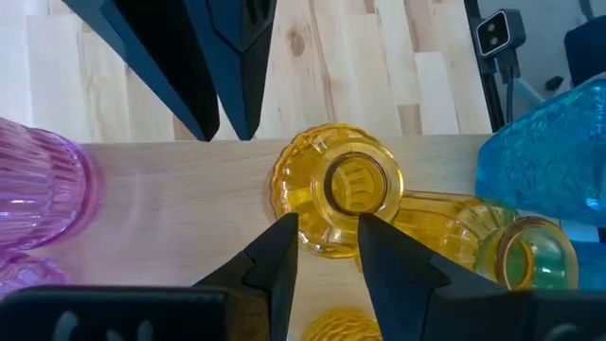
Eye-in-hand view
Suppose the robot picks up the blue vase at <542, 161>, then the pink vase at <51, 179>. Which way does its hand move between the picks, right or left? Left
If this photo were turned upside down, would the pink vase at <51, 179> show up to the left or right of the blue vase at <542, 161>? Right
